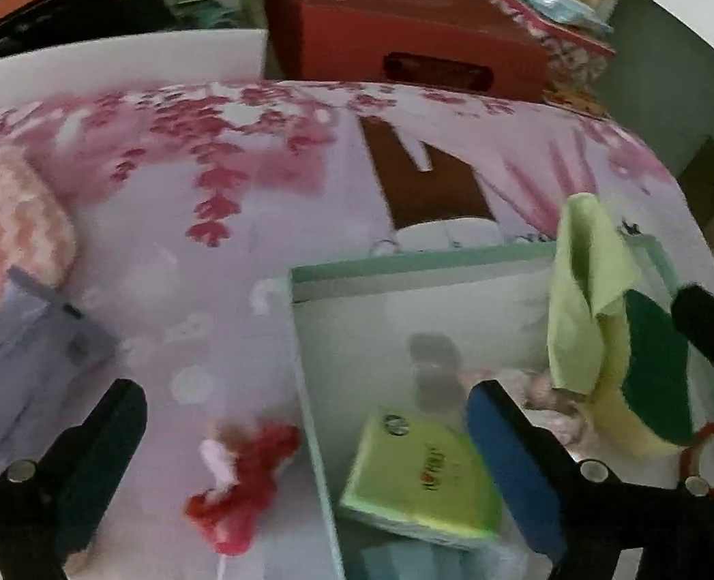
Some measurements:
distance from camera to the point at (256, 89) (m)? A rough figure will do. Tell me briefly. The depth is 0.30 m.
distance from camera to the point at (594, 188) (m)? A rough figure will do. Tell me briefly. The depth is 0.34 m.
distance from camera to the point at (257, 176) (m)? A rough figure will do. Tell me briefly. The depth is 0.25 m.
distance from camera to the point at (409, 424) (m)? A rough figure will do. Tell me briefly. The depth is 0.16 m.
distance from camera to the point at (637, 476) (m)? A rough figure will do. Tell me briefly. The depth is 0.19 m.
distance from camera to the point at (625, 461) (m)? A rough figure will do. Tell me briefly. The depth is 0.20 m.
